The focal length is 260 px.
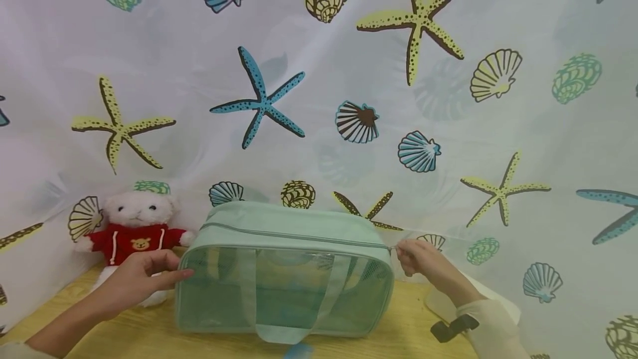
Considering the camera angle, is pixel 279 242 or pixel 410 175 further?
pixel 410 175

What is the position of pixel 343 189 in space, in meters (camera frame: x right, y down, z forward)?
(0.015, 0.030, 0.621)

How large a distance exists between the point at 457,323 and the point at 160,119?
671 mm

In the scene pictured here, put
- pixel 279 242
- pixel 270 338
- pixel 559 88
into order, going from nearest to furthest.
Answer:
pixel 279 242 → pixel 270 338 → pixel 559 88

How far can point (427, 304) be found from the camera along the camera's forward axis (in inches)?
27.01

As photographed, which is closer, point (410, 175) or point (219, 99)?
point (219, 99)

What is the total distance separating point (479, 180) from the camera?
24.02 inches

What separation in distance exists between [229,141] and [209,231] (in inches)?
9.18

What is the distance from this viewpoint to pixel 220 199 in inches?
25.62

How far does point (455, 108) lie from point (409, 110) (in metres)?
0.09

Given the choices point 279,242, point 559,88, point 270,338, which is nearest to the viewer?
point 279,242

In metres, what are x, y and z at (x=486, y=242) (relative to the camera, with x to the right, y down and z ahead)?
(0.389, 0.187, 0.688)

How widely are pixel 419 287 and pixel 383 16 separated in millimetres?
739

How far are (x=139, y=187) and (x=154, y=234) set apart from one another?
0.421 feet

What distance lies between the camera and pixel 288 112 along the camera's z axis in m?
0.53

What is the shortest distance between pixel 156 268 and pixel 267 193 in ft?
0.89

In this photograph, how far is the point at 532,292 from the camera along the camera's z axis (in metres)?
0.60

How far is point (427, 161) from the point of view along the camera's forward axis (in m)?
0.58

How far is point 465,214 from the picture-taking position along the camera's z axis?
64.9 centimetres

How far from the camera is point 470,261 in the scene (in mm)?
710

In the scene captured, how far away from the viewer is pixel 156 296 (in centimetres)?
50.9

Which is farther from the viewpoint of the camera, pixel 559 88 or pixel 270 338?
pixel 559 88

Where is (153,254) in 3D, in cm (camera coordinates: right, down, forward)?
(-28.2, 13.0, 40.7)
